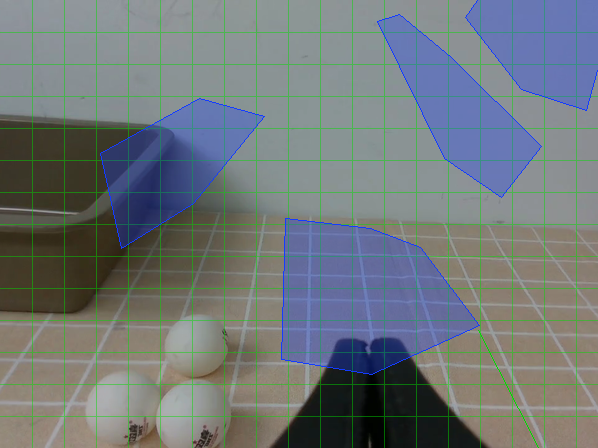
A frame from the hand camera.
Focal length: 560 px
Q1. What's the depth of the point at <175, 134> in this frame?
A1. That's 0.575 m.

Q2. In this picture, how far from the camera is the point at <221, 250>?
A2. Approximately 0.530 m.

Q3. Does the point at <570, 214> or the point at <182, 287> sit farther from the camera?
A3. That's the point at <570, 214>.

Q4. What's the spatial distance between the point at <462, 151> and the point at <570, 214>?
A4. Around 0.142 m, point to point.

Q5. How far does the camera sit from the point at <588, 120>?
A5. Maybe 0.539 m.

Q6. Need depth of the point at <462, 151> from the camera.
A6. Around 0.562 m.

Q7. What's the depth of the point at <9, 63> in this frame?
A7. I'd say 0.557 m.

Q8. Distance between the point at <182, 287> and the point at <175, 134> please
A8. About 0.176 m, straight-line.

